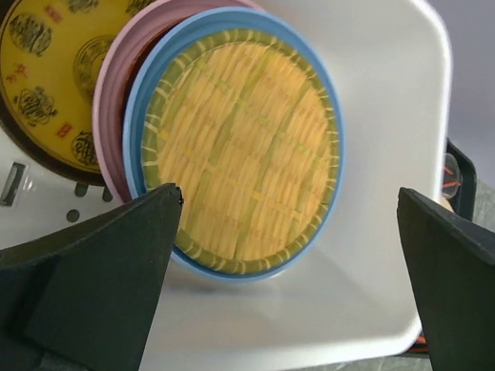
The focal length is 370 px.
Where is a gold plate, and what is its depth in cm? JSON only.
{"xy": [240, 123], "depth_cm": 28.0}
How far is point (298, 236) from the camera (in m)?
0.307
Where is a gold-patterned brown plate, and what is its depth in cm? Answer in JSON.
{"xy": [67, 7], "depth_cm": 23.2}
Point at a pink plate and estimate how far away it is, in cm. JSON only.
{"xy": [154, 21], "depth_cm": 23.5}
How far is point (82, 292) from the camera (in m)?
0.084
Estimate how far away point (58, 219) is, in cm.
25.0
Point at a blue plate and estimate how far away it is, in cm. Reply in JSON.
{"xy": [213, 21], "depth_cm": 24.8}
